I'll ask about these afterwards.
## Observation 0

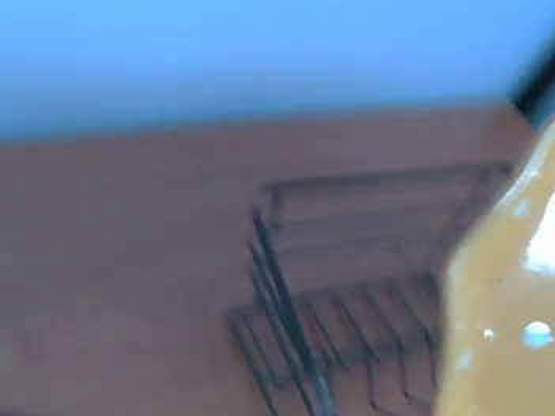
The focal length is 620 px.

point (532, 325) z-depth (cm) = 18
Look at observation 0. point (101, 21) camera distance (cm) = 48
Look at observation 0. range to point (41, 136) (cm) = 53
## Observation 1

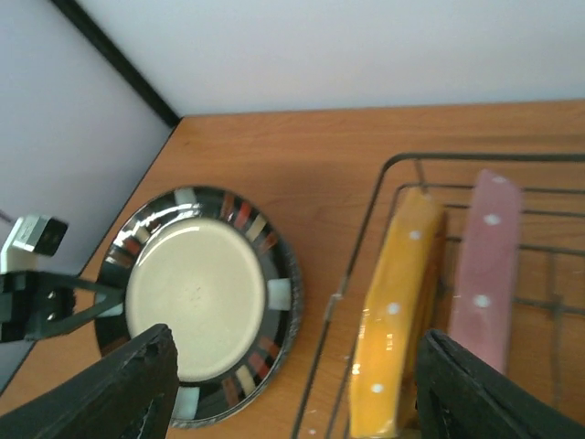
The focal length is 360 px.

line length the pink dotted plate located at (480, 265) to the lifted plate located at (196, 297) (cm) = 27
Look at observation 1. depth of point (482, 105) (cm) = 48
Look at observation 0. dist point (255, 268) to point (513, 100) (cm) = 55
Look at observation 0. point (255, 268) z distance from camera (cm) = 51
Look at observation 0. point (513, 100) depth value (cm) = 89
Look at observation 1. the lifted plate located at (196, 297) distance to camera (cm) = 37
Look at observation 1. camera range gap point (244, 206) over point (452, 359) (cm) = 29
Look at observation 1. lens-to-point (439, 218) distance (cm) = 24
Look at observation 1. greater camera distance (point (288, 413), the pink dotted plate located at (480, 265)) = point (288, 413)
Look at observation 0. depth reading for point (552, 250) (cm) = 18
